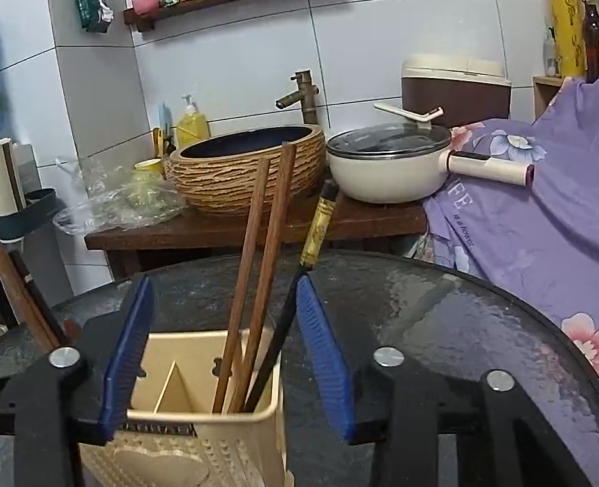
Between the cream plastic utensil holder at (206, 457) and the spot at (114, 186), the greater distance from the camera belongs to the spot at (114, 186).
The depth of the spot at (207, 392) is twenty-five centimetres.
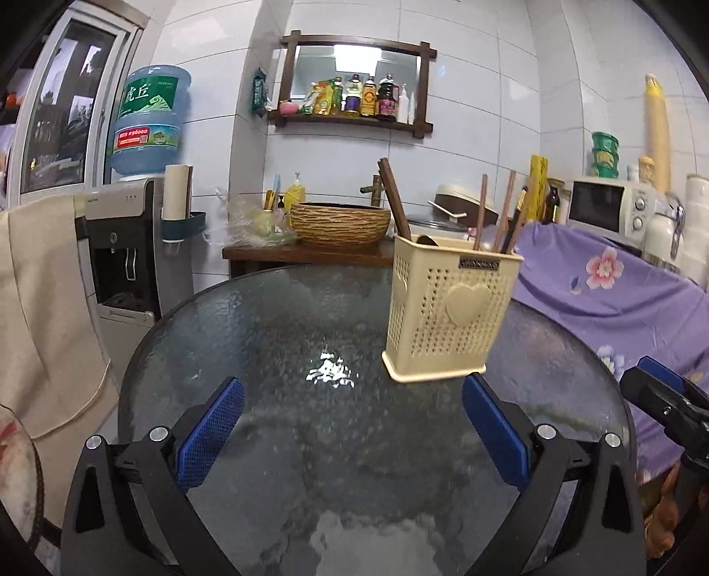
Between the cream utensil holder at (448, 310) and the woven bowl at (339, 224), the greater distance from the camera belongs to the woven bowl.
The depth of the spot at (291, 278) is sixty-one centimetres.
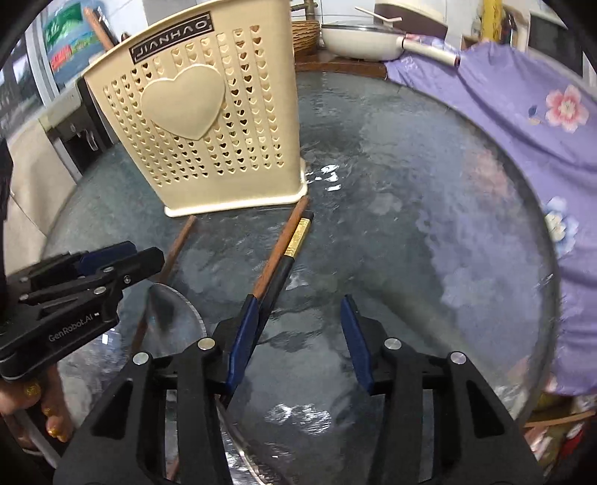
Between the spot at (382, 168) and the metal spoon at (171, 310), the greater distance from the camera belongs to the spot at (382, 168).
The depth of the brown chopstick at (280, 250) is fifteen centimetres.
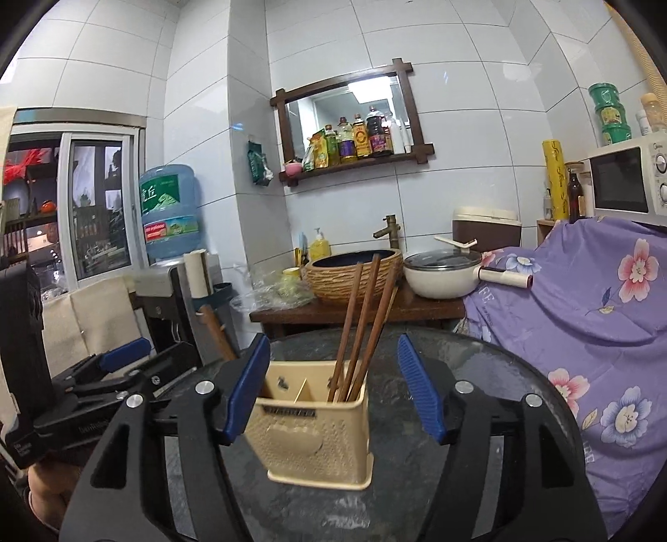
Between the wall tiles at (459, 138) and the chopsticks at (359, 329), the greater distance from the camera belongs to the wall tiles.
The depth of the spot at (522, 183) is ninety-three centimetres.
